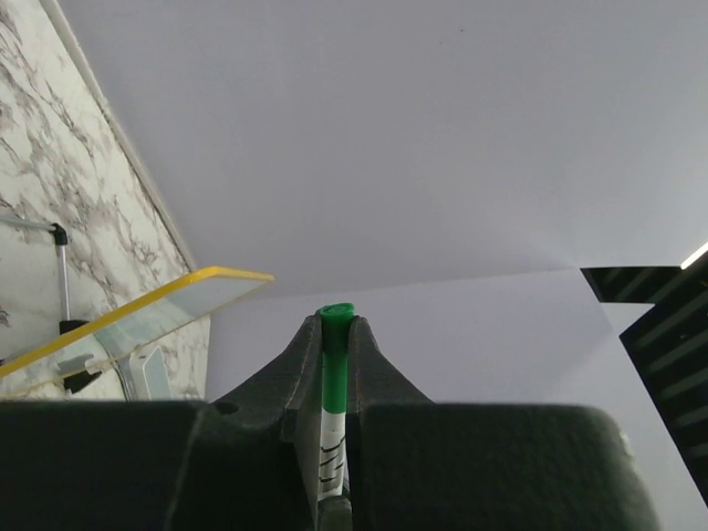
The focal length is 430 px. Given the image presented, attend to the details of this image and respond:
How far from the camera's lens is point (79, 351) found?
0.932 ft

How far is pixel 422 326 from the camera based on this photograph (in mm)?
1015

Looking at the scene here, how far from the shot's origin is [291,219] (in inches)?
33.50

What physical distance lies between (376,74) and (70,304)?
487 millimetres

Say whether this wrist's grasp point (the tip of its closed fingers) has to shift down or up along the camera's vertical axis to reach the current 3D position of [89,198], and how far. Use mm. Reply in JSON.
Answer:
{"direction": "up", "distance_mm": 106}

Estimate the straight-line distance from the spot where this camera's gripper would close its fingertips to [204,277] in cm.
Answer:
12.9

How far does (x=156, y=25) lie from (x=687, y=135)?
863 mm

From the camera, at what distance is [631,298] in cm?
259.7

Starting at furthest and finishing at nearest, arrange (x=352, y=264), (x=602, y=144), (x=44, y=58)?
1. (x=352, y=264)
2. (x=602, y=144)
3. (x=44, y=58)

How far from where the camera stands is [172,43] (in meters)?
0.553

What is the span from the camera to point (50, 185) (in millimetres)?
446

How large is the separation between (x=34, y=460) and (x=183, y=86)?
2.200 feet

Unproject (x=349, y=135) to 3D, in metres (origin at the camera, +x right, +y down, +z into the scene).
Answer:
(-0.014, -0.219, 0.700)

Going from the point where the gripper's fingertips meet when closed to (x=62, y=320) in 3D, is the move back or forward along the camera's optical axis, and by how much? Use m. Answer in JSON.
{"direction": "forward", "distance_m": 0.295}

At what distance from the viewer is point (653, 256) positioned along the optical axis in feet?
3.527

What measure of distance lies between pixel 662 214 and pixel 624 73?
433mm

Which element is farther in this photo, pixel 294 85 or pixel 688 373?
pixel 688 373

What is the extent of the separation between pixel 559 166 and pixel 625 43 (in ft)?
0.753

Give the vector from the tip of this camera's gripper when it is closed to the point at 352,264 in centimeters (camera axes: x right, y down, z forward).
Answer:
(-0.5, -3.2, 84.5)

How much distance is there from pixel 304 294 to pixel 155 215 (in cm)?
43.8

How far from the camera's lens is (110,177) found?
0.576m

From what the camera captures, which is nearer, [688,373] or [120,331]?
[120,331]

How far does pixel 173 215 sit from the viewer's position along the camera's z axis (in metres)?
0.803

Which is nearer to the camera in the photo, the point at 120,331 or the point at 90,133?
the point at 120,331

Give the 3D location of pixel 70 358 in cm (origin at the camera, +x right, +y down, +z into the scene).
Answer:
(-20.1, 6.2, 30.0)

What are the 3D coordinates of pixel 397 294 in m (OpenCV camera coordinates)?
(0.098, 0.059, 1.068)

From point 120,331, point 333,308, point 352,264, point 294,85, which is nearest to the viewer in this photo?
point 333,308
